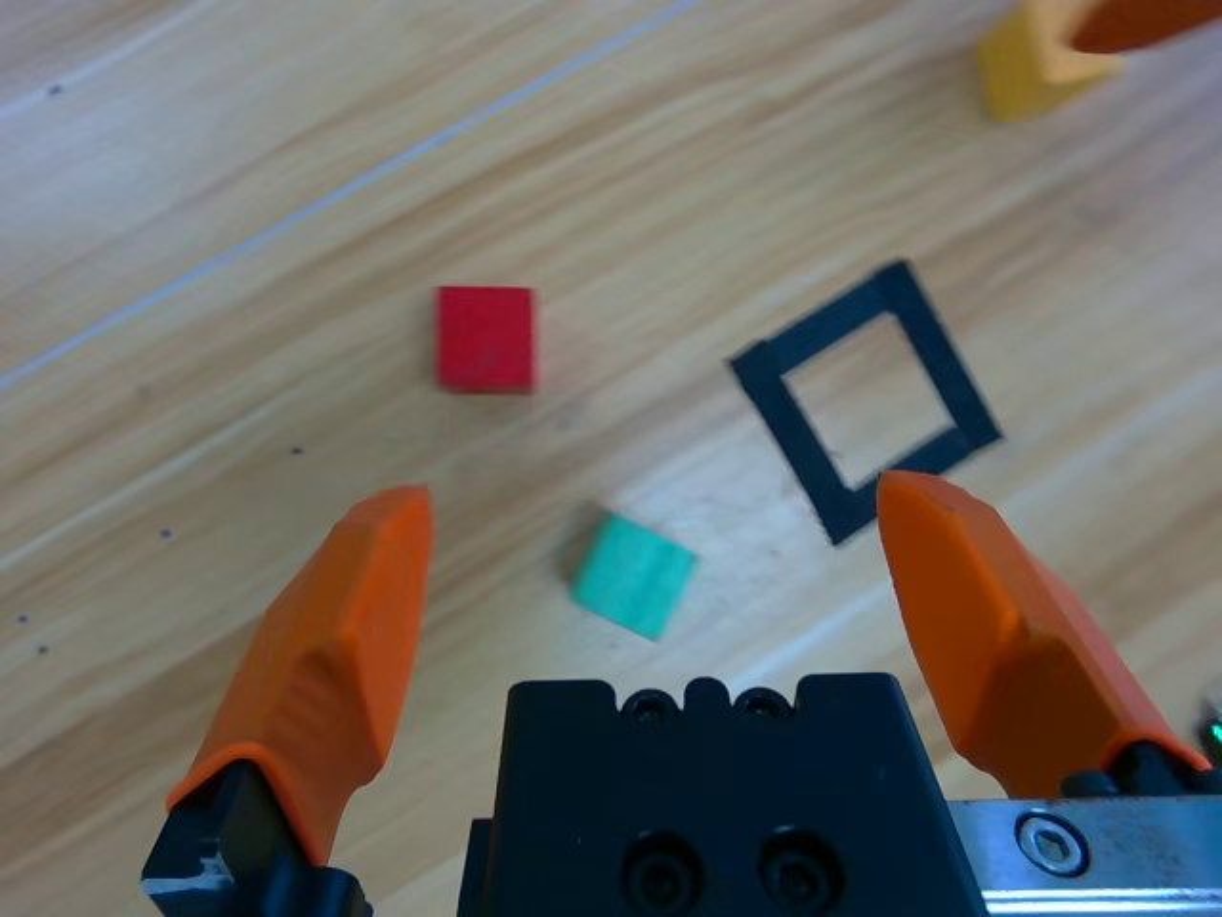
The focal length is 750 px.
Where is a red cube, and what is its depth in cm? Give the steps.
Location: (485, 323)
Edges: (485, 287), (485, 392)
Apparent span = 392 − 287 = 105 px
Physical span ≈ 4.2 cm
Distance = focal length × physical span / apparent span = 750 × 4.2 / 105 = 30.0 cm
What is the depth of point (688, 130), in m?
0.348
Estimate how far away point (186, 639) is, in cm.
32.9
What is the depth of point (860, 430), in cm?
35.8
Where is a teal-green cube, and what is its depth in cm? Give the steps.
Location: (634, 574)
Edges: (589, 556), (679, 598)
Apparent span = √((679 − 589)² + (598 − 556)²) = 99 px
Physical span ≈ 4.1 cm
Distance = focal length × physical span / apparent span = 750 × 4.1 / 99 = 31.1 cm
